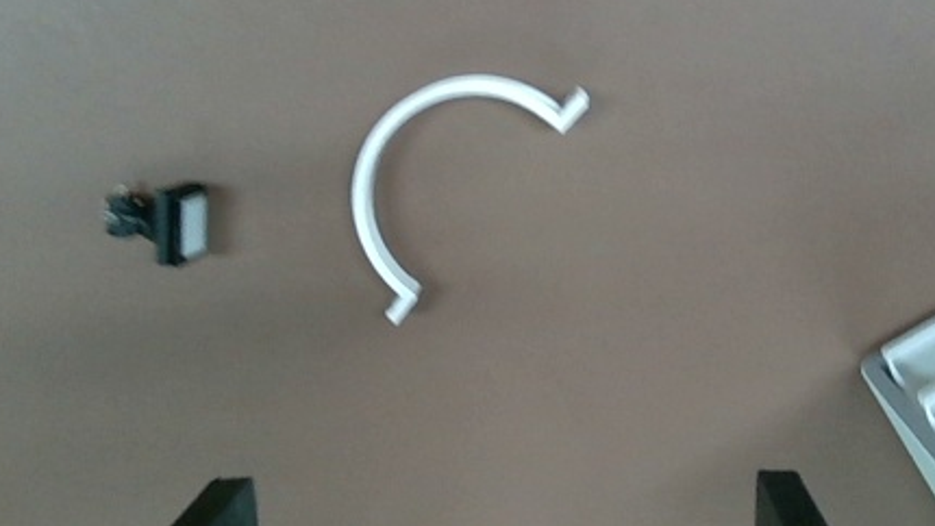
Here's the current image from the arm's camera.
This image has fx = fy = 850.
whats the distance gripper tips -> the curved strip @ column 559, row 114
Use a full sentence. The gap from the gripper tips to the curved strip @ column 559, row 114 is around 15.4 in.
